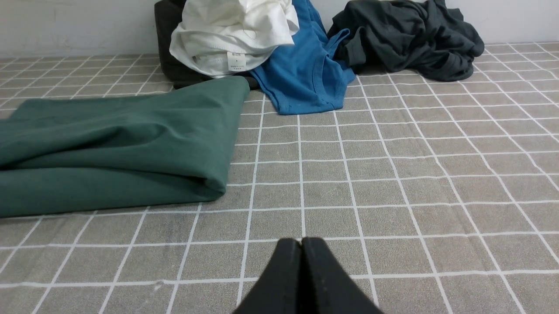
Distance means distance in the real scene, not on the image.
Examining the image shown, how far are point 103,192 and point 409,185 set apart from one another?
11.33 inches

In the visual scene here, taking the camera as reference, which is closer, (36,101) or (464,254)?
(464,254)

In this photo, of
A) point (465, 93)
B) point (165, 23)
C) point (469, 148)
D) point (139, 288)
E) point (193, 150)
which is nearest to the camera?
point (139, 288)

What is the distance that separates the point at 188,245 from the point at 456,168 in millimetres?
272

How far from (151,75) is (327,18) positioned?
1.056 ft

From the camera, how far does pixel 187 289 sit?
0.958 ft

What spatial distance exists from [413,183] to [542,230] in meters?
0.11

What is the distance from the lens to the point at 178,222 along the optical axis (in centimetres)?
35.2

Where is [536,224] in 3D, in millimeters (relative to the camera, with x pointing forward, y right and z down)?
(335, 209, 51)

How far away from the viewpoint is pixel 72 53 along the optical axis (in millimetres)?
777

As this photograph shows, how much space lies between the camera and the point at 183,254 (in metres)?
0.32

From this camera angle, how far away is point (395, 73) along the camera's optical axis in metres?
0.62

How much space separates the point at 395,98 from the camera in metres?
0.55

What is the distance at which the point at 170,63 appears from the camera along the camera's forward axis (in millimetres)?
623

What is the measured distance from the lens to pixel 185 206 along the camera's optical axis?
371 millimetres

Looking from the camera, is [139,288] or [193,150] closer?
[139,288]

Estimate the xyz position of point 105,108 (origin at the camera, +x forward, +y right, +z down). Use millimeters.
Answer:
(549, -251, -77)

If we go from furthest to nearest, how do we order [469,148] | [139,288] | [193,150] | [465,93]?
[465,93]
[469,148]
[193,150]
[139,288]

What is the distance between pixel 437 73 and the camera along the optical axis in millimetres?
580

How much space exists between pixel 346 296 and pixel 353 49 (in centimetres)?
55.1

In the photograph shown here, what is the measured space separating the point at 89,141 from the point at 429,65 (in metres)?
0.47

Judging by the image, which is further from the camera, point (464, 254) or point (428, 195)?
point (428, 195)

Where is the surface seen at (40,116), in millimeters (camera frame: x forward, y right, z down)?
(532, -330, -64)
